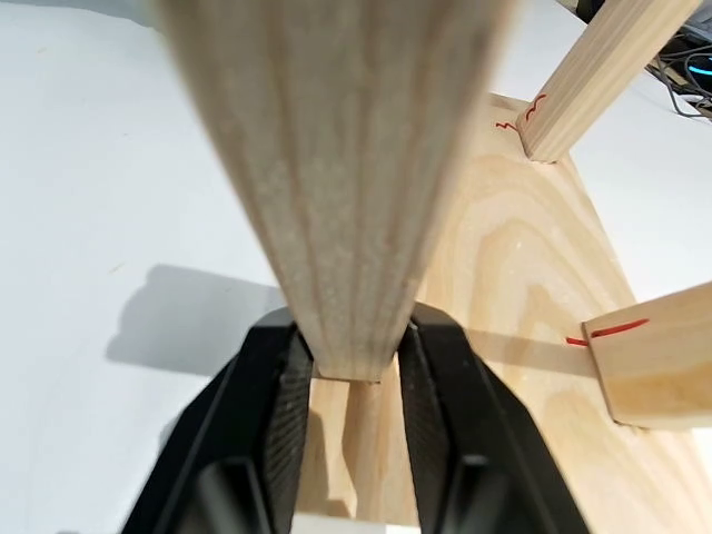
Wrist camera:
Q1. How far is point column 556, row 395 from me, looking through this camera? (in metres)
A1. approximately 0.126 metres

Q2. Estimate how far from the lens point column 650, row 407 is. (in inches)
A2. approximately 4.5 inches

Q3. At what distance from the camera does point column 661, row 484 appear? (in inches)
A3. approximately 4.5 inches

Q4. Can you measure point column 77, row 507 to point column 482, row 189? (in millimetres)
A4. approximately 211 millimetres

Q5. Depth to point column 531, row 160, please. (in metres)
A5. approximately 0.220 metres

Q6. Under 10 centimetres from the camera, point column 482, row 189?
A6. no

